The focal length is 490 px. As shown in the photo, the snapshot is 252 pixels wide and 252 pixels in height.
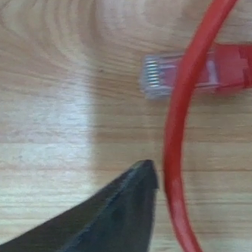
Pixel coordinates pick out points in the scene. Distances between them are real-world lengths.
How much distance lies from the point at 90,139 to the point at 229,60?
0.165 feet

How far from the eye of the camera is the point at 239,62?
0.459 ft

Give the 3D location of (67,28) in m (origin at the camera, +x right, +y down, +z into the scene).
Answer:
(-0.016, -0.029, 0.152)

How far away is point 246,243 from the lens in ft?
0.54

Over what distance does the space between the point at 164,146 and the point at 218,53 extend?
33mm

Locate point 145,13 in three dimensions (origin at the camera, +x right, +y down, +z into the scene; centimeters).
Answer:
(0.6, -3.3, 14.9)

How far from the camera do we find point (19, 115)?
160mm

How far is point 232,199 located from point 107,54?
0.06m

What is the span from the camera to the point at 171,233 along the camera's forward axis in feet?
0.54

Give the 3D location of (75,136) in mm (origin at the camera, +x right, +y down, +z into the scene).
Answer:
(-14, 3, 160)

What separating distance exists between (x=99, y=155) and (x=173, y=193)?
0.086ft

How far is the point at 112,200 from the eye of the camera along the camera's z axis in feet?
0.37

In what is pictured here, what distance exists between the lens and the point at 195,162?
0.16 meters

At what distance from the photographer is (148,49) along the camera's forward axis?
151 mm

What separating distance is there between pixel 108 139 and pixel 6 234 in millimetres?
45

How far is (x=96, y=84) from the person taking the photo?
0.510 feet

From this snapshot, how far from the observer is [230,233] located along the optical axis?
163 millimetres

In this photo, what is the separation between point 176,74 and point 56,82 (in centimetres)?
3.7
